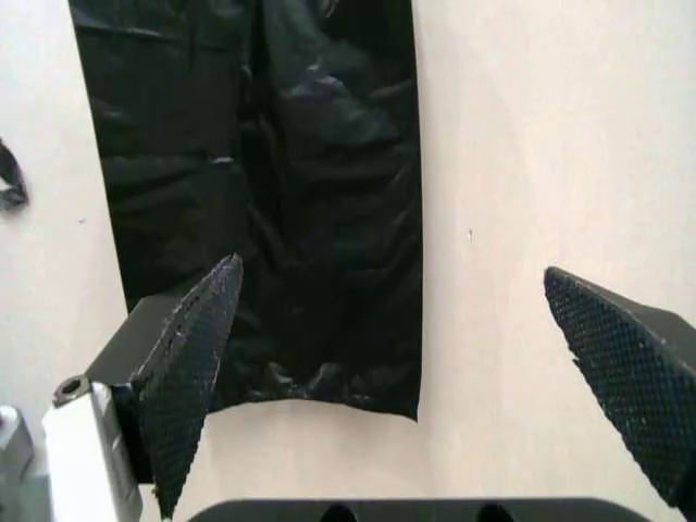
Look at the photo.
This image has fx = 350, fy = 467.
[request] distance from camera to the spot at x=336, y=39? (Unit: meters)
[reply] 0.333
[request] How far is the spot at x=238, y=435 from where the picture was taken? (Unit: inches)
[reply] 19.5
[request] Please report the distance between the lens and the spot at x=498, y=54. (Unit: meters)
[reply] 0.356
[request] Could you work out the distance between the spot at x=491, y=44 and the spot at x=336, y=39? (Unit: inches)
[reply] 6.2
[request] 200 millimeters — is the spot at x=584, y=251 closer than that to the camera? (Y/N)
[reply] N
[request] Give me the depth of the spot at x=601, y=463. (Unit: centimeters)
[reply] 42.5
